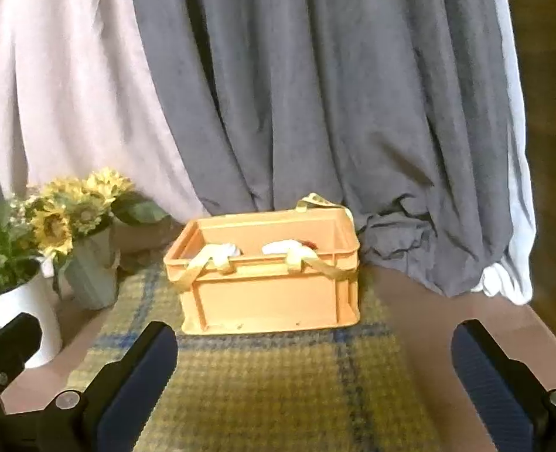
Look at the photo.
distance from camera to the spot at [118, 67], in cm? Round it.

67

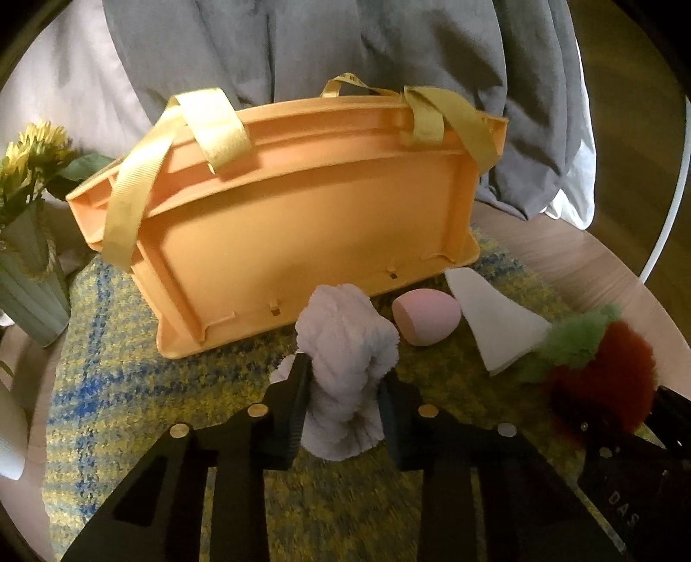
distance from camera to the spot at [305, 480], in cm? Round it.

12

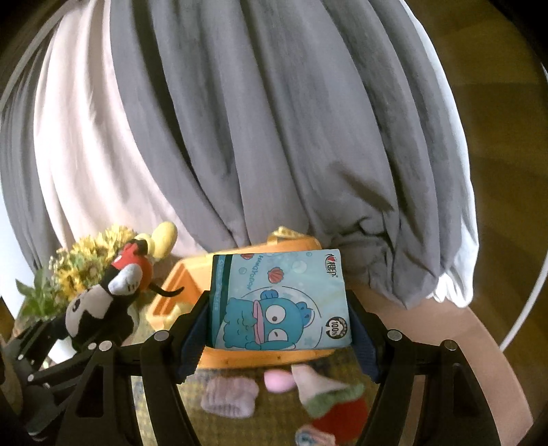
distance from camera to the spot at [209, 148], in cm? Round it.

40

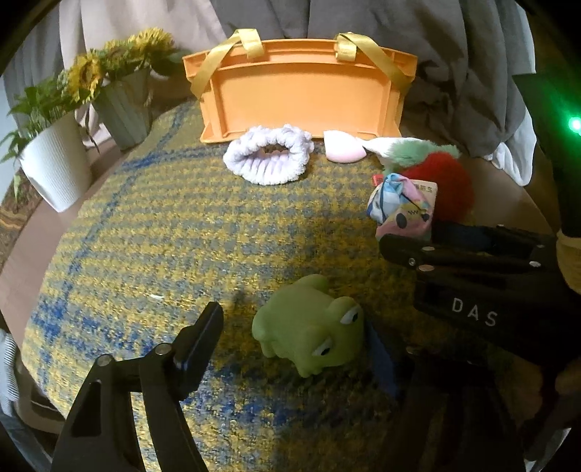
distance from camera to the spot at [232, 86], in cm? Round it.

22

